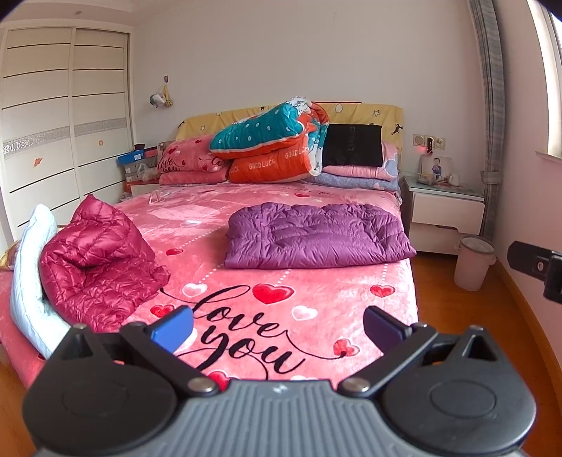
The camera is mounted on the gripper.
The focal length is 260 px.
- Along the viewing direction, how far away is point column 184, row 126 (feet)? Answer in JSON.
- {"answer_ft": 6.7}
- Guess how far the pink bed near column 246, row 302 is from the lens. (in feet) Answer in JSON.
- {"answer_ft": 1.7}
